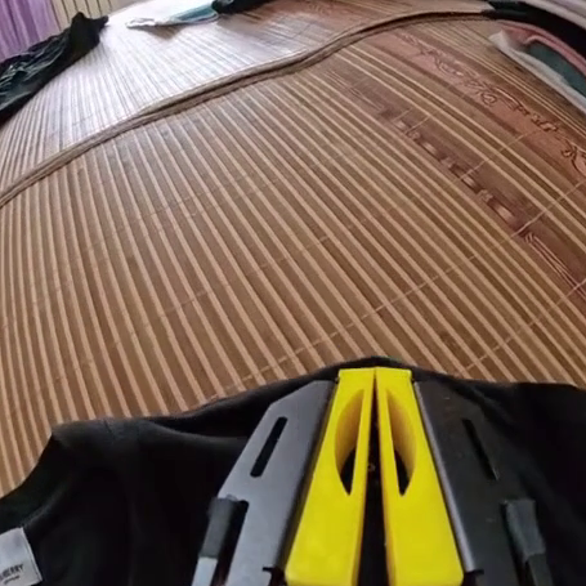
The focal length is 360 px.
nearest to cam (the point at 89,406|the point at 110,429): the point at 110,429
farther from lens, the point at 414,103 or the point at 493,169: the point at 414,103
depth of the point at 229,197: 34.4 centimeters
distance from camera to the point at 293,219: 32.2 centimeters
